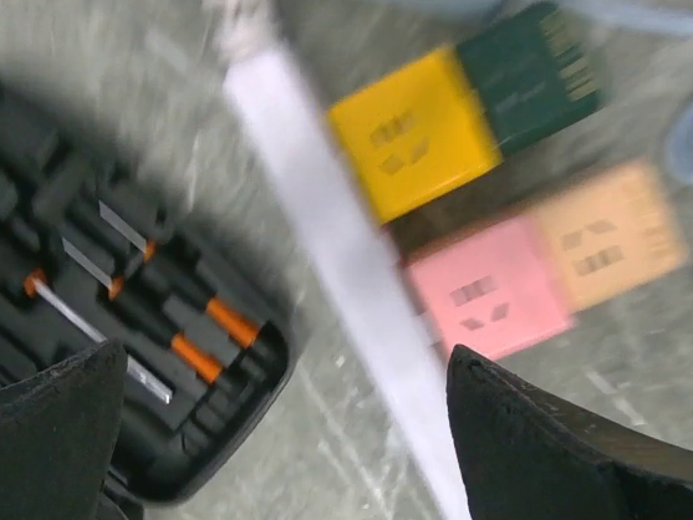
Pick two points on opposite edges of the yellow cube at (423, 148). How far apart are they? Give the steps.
Real span ≈ 5.8 cm
Edges: (388, 76), (445, 192)
Apparent span = √((445 - 388)² + (192 - 76)²) = 129 px
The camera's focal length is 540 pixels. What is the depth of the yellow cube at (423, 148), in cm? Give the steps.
Depth = focal length × real span / apparent span = 540 × 5.8 / 129 = 24.3 cm
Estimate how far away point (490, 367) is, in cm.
12.0
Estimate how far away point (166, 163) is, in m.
0.32
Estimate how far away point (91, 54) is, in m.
0.31
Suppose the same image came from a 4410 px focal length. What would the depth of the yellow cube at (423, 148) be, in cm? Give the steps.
Depth = focal length × real span / apparent span = 4410 × 5.8 / 129 = 198.3 cm
